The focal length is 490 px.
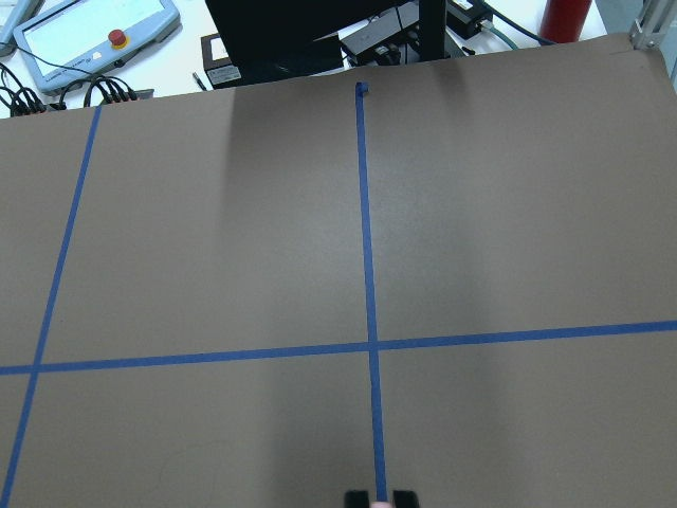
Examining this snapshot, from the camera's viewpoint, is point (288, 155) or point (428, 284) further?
point (288, 155)

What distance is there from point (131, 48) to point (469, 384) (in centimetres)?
83.1

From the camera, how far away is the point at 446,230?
1.897ft

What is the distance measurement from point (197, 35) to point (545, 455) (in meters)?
0.895

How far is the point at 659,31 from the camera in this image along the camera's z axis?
62.1 cm

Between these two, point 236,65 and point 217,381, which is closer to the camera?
point 217,381

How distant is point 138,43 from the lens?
2.967 feet

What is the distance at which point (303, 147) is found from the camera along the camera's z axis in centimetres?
66.1

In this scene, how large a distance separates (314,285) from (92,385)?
0.913ft

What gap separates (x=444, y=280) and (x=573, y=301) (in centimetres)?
13.6

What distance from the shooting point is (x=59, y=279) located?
0.627 meters

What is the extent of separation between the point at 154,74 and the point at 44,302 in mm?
484

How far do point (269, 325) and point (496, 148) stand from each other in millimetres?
356

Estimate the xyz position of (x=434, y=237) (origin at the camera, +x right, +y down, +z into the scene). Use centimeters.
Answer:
(11.1, -1.7, 57.7)

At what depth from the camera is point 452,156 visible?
621 mm

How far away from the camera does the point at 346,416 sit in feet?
1.656

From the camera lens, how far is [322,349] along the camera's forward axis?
21.18 inches

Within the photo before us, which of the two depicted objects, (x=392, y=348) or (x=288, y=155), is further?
(x=288, y=155)

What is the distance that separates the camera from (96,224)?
2.149ft

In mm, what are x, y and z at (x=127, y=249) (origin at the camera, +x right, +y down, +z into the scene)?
(-274, -4, 631)

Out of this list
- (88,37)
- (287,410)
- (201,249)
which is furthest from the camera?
(88,37)

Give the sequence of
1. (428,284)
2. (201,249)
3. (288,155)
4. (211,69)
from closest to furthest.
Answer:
(428,284)
(201,249)
(288,155)
(211,69)

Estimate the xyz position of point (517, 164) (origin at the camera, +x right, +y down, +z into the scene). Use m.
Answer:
(0.219, -0.108, 0.602)
